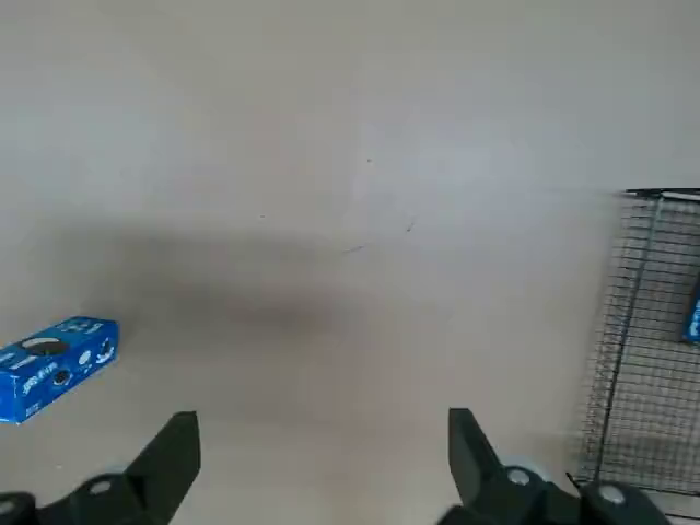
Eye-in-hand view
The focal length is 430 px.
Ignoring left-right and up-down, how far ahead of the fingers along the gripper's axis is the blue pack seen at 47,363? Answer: Something like 29.2 centimeters.
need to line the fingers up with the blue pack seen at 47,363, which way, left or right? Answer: From what I can see, left.
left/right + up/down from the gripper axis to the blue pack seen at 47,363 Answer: It's 32.4 centimeters left and 8.8 centimeters down.
